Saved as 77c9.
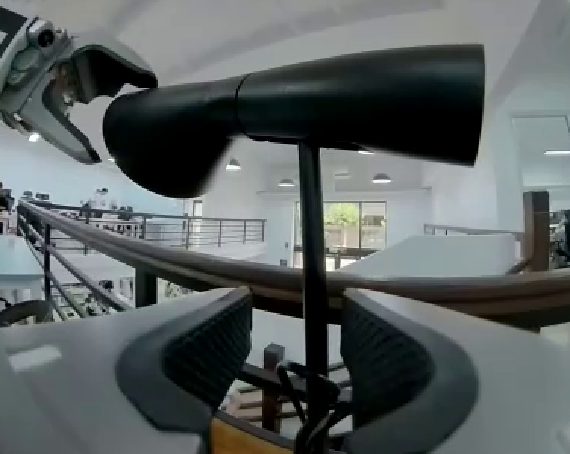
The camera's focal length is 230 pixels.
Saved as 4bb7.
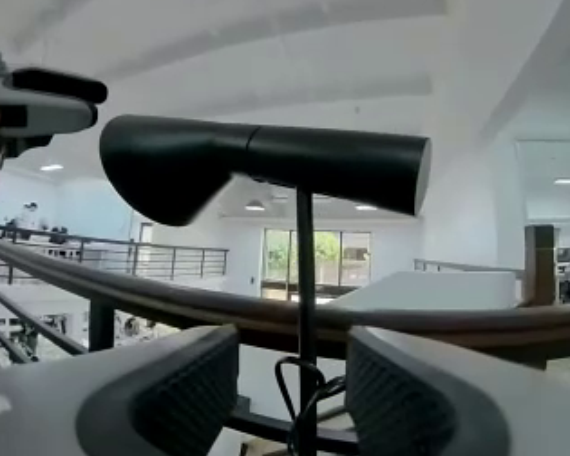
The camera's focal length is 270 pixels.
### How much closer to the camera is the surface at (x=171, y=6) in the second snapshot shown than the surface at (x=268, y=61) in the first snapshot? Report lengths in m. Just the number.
0.79

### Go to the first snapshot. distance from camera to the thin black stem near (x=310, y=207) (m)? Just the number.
0.12

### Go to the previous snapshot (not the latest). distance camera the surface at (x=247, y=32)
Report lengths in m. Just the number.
2.71

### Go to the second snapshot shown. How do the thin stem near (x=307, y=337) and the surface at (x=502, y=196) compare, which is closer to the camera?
thin stem near (x=307, y=337)

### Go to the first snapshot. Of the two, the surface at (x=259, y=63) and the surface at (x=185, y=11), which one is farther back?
surface at (x=259, y=63)

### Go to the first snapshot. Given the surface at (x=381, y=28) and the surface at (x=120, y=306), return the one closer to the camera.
surface at (x=120, y=306)

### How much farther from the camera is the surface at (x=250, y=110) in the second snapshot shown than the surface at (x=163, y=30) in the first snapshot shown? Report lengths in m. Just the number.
2.53

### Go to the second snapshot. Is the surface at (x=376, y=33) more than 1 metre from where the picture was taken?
Yes

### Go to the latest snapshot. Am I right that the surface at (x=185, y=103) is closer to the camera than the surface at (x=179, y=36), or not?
No

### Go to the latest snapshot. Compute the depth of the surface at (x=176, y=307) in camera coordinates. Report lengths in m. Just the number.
0.51

